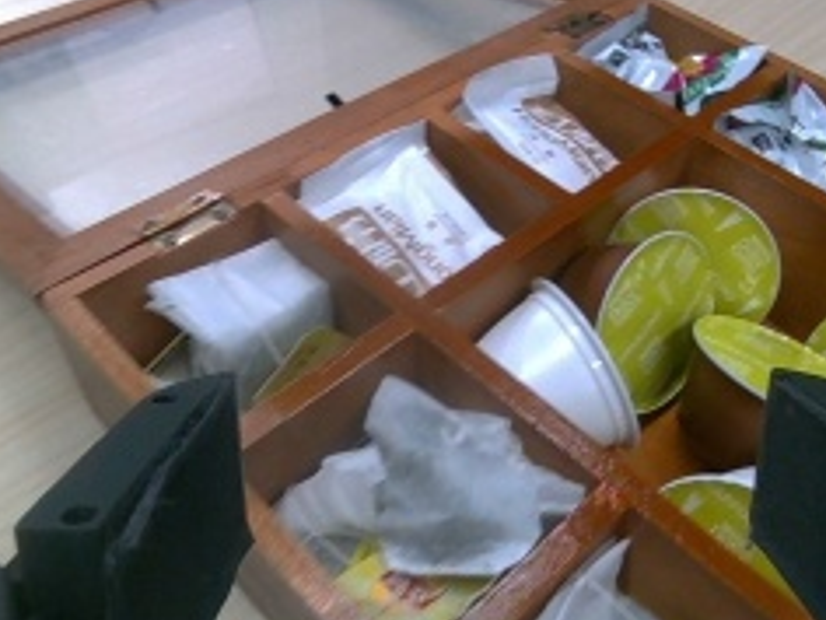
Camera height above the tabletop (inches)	7.5
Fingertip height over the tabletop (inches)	3.8
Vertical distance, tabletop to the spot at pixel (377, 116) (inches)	1.9
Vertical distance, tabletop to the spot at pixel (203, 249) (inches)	1.8
